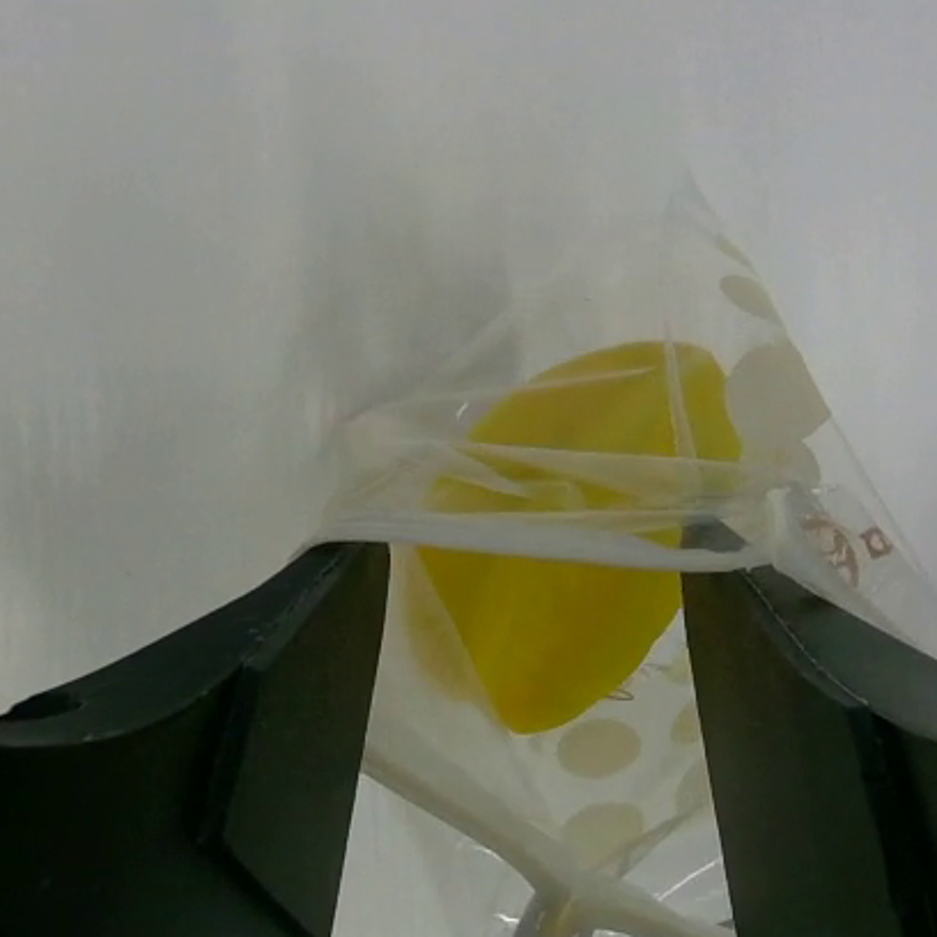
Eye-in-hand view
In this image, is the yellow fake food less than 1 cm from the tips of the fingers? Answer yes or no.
No
